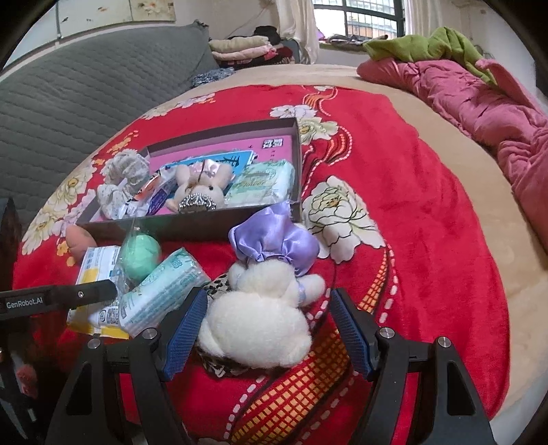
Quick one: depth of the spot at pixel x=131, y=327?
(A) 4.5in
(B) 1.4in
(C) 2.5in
(A) 4.5in
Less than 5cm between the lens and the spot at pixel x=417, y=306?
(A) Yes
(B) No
(B) No
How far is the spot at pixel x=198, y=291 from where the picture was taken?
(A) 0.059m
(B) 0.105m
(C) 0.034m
(B) 0.105m
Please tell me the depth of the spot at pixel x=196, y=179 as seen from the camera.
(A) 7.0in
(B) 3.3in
(A) 7.0in
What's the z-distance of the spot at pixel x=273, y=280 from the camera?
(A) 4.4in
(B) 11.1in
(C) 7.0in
(A) 4.4in
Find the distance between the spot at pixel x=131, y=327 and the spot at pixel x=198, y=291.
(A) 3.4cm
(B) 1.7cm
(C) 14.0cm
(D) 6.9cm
(D) 6.9cm
